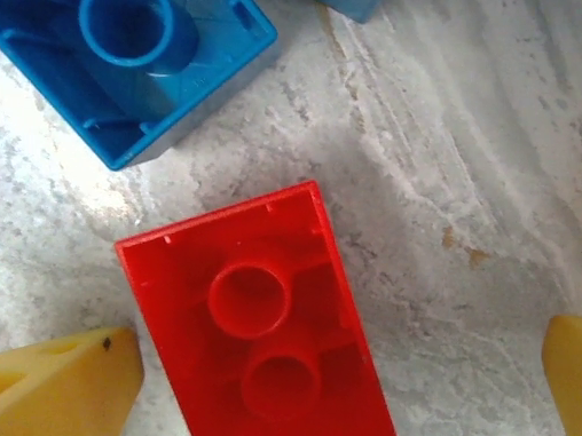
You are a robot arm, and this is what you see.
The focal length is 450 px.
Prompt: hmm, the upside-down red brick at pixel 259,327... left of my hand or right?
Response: Left

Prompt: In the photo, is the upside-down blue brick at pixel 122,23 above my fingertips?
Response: Yes

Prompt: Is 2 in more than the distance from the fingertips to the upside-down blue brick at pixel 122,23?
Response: No

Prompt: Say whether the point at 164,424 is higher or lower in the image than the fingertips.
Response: Lower

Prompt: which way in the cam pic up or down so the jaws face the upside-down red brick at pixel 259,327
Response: Up

